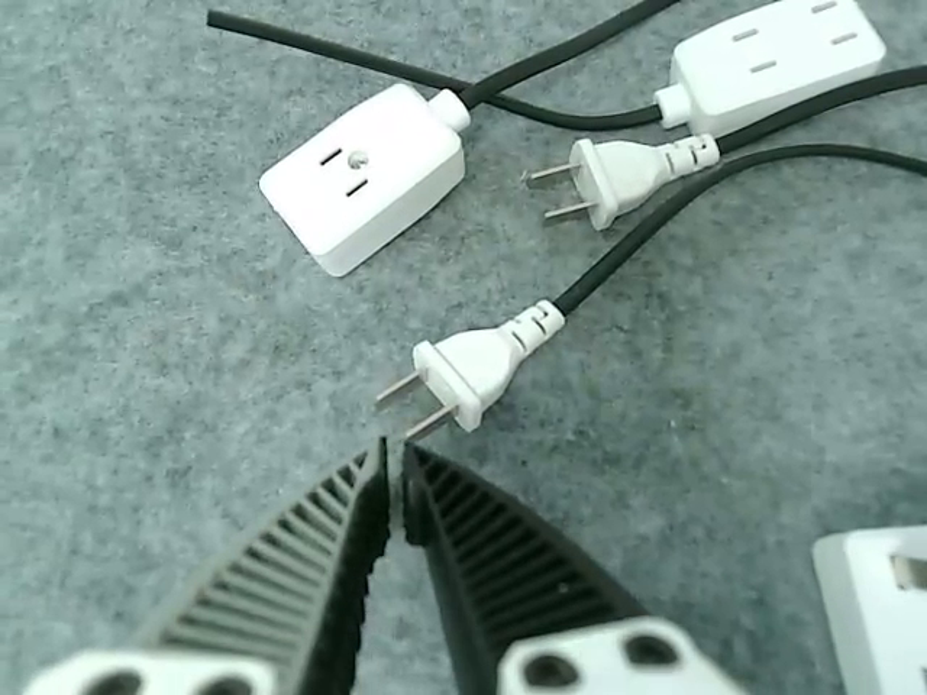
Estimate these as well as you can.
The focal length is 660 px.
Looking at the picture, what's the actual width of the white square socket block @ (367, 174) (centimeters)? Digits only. 2.9
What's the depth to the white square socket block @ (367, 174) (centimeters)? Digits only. 15.0
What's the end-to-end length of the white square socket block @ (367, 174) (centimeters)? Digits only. 4.4
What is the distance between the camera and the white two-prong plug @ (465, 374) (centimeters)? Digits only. 14.2
